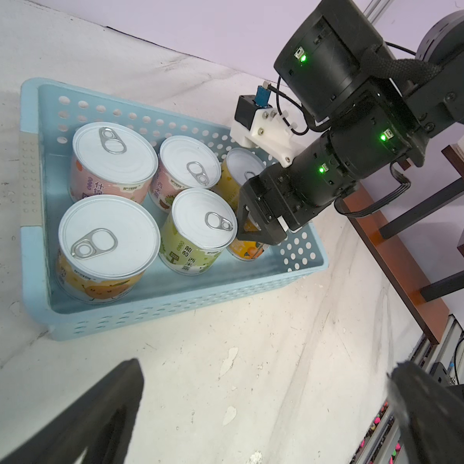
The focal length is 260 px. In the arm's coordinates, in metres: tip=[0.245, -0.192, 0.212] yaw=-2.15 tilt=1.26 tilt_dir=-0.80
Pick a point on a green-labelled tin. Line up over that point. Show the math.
Green-labelled tin: at (192, 232)
Where the gripper would land: (139, 430)
Offset right in the picture ≈ -0.011 m, after correcting for the viewing angle (in raw pixels, the point is right of the landing spot)
Offset up in the picture ≈ 0.150 m
Picture right, in the arm's axes = (cos(yaw), sin(yaw)) = (cos(-2.15), sin(-2.15)) = (-0.547, -0.837)
Picture up, in the arm's axes = (-sin(yaw), cos(yaw)) = (0.837, -0.547)
Move = offset right × picture right + offset up × picture up = -0.011 × (-0.547, -0.837) + 0.150 × (0.837, -0.547) = (0.132, -0.073) m
New position = tip + move = (0.245, -0.192) + (0.132, -0.073) = (0.377, -0.265) m
Length of the move = √(0.132² + (-0.073)²) = 0.151 m
Lined up before the move (within 0.02 m)? 0.151 ≥ 0.02, so no
